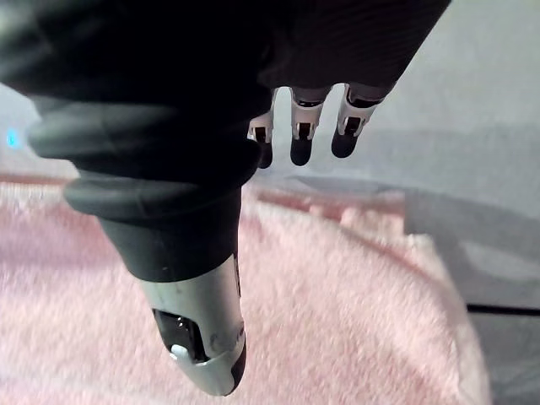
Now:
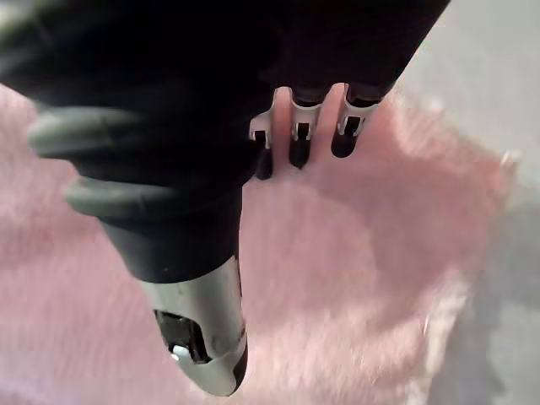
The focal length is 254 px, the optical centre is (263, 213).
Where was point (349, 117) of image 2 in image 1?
on the gripper
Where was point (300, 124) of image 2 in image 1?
on the gripper
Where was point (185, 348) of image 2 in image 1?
on the gripper
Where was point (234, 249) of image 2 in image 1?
on the gripper
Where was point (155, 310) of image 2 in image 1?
on the gripper
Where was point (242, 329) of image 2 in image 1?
on the gripper
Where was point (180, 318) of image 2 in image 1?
on the gripper
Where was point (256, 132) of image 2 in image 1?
on the gripper
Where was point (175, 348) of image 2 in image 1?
on the gripper
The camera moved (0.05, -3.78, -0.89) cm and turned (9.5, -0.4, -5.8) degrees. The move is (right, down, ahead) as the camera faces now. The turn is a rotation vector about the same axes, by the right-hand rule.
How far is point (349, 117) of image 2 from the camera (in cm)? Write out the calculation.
In image 1: it moves with the camera, so can't triangulate
Depth: about 12.8 cm
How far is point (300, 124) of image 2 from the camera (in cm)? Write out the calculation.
In image 1: it moves with the camera, so can't triangulate
Depth: about 13.6 cm
